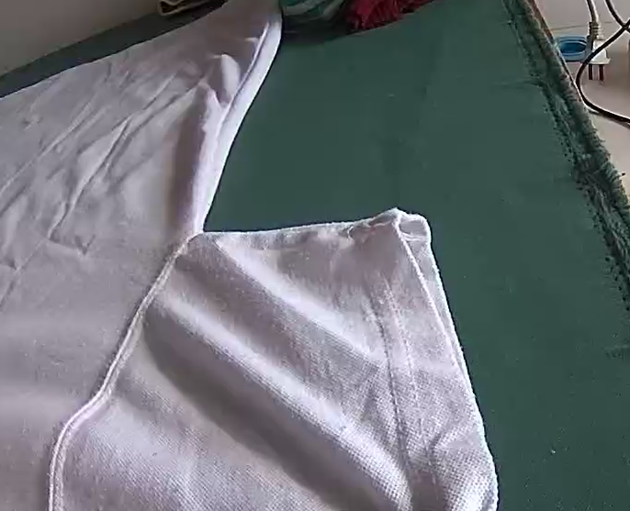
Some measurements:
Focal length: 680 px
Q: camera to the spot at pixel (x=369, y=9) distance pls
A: 46.1 cm
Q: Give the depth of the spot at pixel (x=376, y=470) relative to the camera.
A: 16.7 cm
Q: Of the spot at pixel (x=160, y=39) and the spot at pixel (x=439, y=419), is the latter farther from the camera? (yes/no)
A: no
